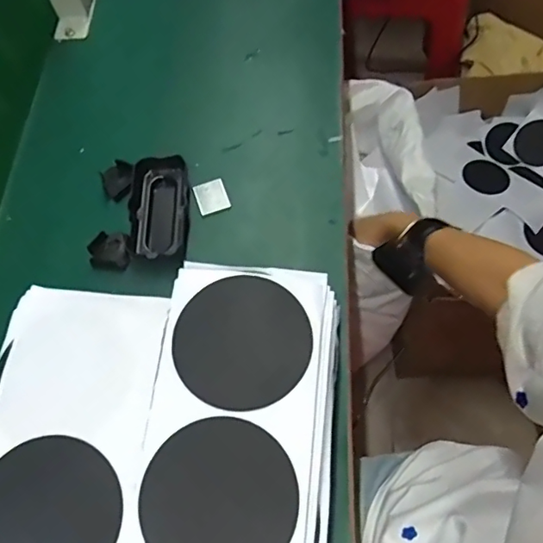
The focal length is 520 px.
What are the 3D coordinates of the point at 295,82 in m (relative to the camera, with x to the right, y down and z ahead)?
(0.024, -0.195, 0.539)

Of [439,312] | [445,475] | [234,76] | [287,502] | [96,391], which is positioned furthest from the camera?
[439,312]

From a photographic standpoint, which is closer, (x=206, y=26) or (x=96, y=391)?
(x=96, y=391)

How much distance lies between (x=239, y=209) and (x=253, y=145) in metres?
0.072

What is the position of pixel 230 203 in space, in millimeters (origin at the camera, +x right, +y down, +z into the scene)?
(-40, -66, 513)

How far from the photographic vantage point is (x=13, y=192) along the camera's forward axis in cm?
53.9

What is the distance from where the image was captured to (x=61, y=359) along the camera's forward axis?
0.361 metres

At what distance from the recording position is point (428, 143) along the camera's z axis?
1086mm

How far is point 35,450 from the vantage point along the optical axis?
1.108 feet

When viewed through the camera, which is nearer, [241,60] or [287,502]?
[287,502]

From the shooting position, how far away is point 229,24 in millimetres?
606

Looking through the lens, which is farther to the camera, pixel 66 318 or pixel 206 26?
pixel 206 26

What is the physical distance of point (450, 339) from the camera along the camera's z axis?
3.409 ft

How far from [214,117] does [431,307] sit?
2.071 feet

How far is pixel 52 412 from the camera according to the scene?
0.346 metres

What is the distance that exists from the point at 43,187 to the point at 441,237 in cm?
41.8

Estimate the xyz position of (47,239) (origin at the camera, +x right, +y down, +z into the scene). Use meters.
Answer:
(-0.220, -0.032, 0.514)

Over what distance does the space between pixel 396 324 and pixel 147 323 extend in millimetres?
620

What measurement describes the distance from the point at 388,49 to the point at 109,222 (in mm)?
1051

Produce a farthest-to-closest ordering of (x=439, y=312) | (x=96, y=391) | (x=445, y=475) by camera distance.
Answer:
(x=439, y=312), (x=445, y=475), (x=96, y=391)

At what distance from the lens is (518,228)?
1029 mm

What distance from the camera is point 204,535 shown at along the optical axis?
12.30 inches

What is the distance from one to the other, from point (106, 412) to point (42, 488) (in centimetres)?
5.8
